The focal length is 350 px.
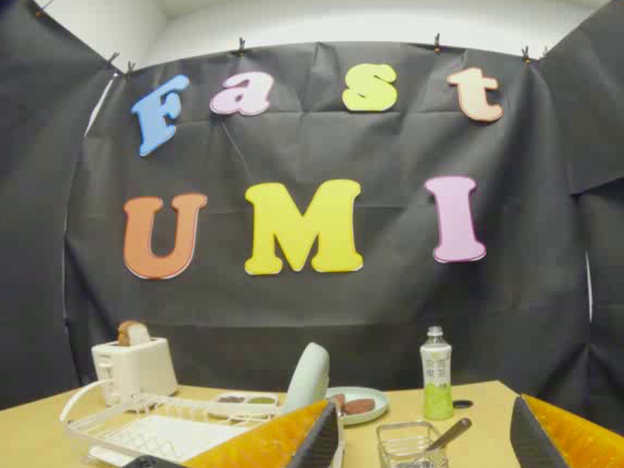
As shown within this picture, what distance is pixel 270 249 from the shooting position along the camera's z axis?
1.02 m

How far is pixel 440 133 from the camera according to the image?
39.62 inches

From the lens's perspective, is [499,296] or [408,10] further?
[408,10]

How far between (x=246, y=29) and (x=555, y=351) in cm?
182.9

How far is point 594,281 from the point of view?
0.77m

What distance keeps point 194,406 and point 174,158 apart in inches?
35.19

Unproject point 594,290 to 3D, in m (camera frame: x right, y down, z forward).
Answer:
(0.815, 0.183, 0.766)

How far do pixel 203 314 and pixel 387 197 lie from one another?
0.69 m

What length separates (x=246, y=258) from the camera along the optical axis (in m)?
1.03

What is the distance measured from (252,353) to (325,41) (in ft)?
4.08

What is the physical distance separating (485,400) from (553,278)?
1.656 feet

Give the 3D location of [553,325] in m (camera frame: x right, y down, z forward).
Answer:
(0.690, 0.307, 0.808)

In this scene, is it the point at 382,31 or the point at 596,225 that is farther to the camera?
the point at 382,31

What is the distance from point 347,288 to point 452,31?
118.4cm

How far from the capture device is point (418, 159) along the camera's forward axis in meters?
1.00

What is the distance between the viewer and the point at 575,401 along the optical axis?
72.2cm

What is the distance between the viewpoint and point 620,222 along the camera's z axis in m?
0.67

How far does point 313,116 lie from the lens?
1.08 m

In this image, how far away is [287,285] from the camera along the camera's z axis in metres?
0.99

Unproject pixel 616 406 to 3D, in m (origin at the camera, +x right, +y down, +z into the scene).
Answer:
(0.807, 0.563, 0.571)

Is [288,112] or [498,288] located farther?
[288,112]
